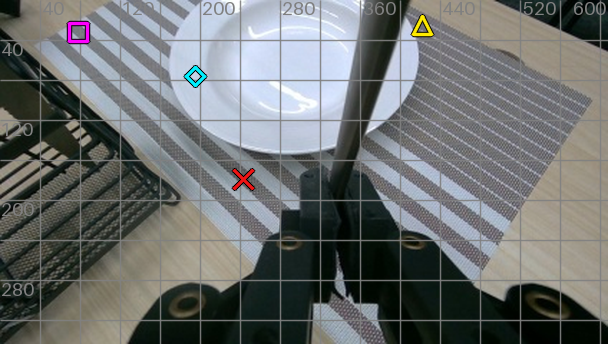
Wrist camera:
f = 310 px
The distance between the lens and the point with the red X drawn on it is 253 mm.
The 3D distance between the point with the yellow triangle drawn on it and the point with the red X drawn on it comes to 244 mm.
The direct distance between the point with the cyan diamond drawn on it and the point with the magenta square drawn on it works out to 180 mm.
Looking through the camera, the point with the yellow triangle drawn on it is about 322 mm away.
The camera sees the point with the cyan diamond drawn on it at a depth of 261 mm.
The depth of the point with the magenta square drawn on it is 331 mm.
